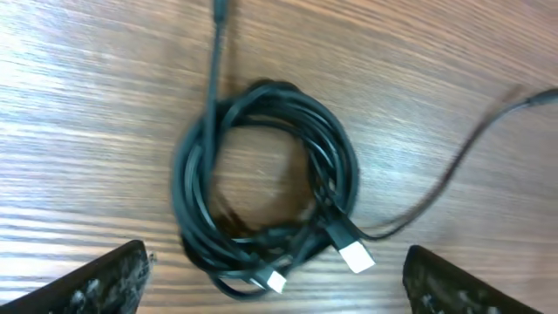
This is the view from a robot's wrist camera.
### Can you tell how far the small coil at (193, 166) is from the camera?
0.132 m

### How much is the distance from pixel (17, 139) to pixel (354, 85)?
0.163 m

### the depth at pixel (351, 138)?
0.168 m

### How far back from the lens is pixel (67, 289)?
0.061 m

### What's the distance to pixel (354, 85) from the camera position?
0.164 m

### Length of the straight line joining pixel (351, 138) and the small coil at (193, 166)?
0.092 m

### Say whether pixel (238, 271) sits closer to the lens than pixel (358, 216) does. (yes/no)
Yes

### From this vantage point, how far off is pixel (17, 139)?
0.117 m

